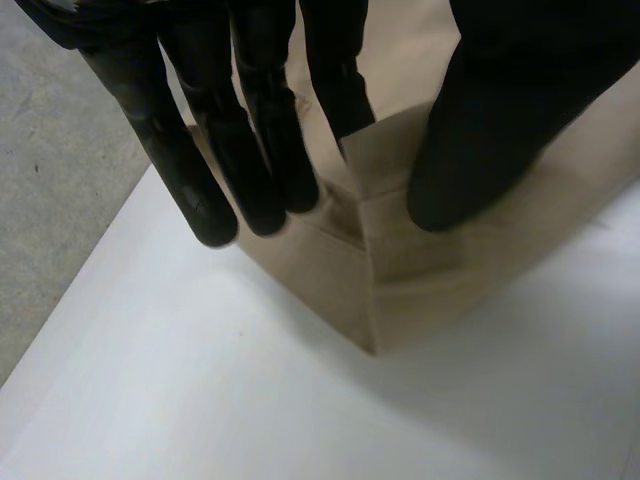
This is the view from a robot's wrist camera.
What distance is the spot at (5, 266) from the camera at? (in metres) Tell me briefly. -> Depth: 0.444 metres.
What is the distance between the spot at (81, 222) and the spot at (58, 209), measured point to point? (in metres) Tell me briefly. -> Roughly 0.029 metres.
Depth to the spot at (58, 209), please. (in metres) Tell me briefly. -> The depth is 0.466 metres.
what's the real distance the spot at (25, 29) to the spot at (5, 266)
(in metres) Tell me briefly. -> Looks like 0.262 metres.
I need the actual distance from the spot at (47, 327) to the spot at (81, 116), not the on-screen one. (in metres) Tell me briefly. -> The distance is about 0.253 metres.
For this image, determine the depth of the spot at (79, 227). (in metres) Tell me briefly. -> That's 0.483 metres.
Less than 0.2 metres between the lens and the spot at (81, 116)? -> No.
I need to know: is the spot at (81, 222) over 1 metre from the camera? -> No.
